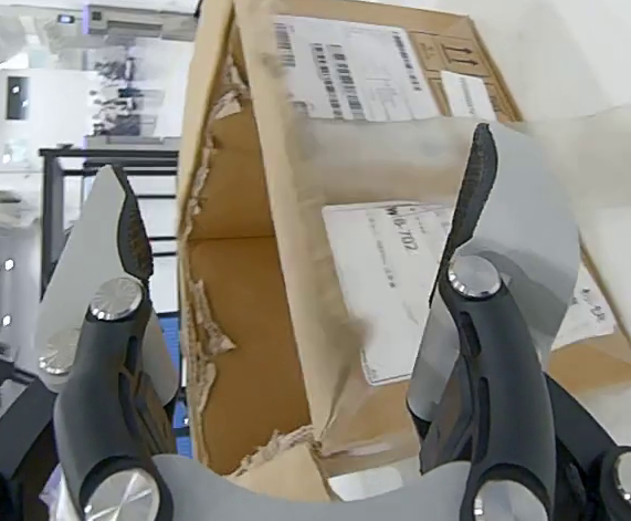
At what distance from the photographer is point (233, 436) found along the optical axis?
468mm

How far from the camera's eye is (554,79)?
10.68 inches

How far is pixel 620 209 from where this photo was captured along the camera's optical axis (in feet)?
0.80

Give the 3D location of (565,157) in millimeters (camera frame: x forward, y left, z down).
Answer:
(272, -128, -51)

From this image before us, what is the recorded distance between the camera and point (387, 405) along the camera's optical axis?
0.21m

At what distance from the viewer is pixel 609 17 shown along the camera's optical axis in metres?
0.23

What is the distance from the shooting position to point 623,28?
225 mm

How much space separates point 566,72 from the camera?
0.26m

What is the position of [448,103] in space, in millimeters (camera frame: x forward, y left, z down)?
(291, -69, -86)

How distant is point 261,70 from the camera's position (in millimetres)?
217

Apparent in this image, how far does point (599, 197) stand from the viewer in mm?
255

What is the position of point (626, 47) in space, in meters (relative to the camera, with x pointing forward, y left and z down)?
(0.225, -0.141, -0.095)
